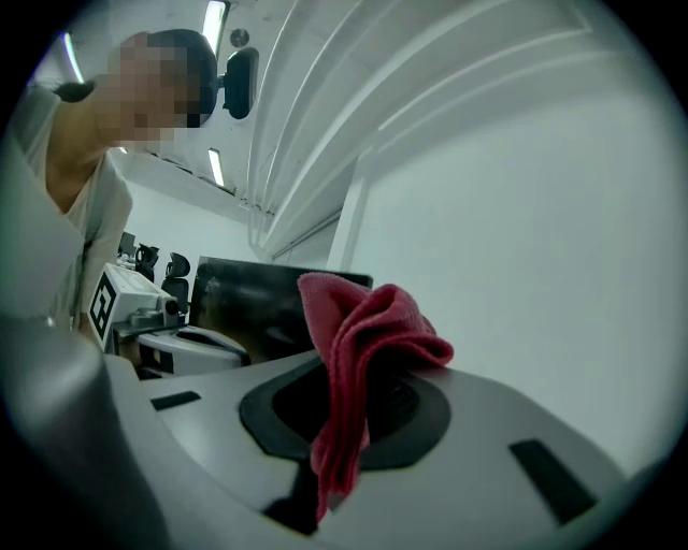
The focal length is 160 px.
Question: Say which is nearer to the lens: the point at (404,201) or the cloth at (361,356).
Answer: The cloth at (361,356).

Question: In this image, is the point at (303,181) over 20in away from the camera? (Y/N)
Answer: Y.

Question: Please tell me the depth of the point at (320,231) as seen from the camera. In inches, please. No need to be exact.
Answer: 51in.

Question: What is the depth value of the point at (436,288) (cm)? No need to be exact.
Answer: 23cm.

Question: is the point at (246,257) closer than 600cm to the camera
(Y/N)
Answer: Y.

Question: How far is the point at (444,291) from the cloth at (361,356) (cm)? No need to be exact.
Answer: 20cm.

